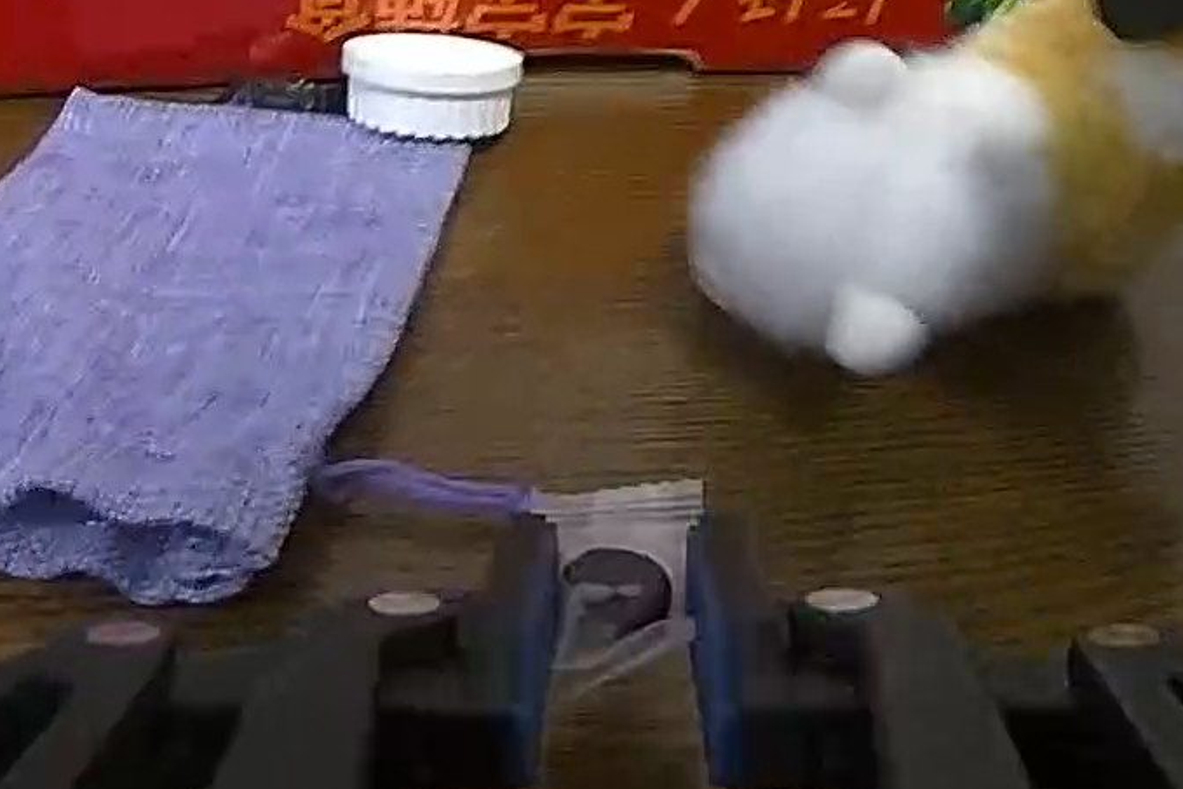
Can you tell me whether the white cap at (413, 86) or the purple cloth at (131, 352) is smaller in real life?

white cap

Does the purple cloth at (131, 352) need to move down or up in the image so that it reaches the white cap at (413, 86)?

up

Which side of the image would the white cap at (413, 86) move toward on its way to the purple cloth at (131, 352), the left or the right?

left

